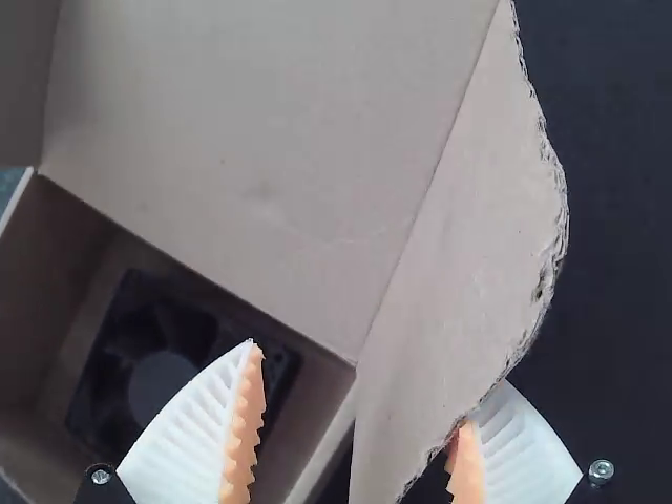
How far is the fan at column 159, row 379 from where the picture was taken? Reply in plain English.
Looks like 0.254 m.
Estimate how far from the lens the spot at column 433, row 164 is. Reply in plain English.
0.165 m or so.
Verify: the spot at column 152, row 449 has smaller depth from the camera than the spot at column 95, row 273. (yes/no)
Yes
